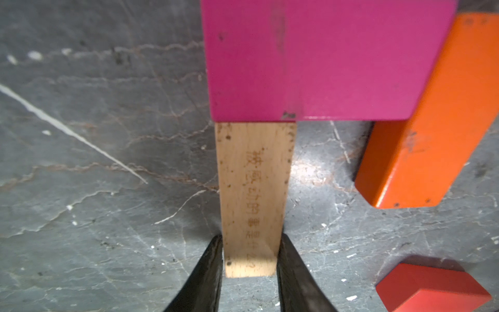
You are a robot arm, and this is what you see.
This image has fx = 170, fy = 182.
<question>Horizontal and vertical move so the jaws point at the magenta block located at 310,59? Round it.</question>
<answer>right 1 in, up 3 in</answer>
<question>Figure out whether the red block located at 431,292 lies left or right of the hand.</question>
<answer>right</answer>
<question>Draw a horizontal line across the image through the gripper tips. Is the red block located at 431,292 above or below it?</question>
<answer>below</answer>
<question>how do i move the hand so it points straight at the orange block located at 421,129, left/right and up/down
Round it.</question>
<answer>right 2 in, up 3 in</answer>
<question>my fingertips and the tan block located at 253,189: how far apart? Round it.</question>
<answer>2 in</answer>
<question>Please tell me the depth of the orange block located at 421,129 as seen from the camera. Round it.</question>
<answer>2 in</answer>
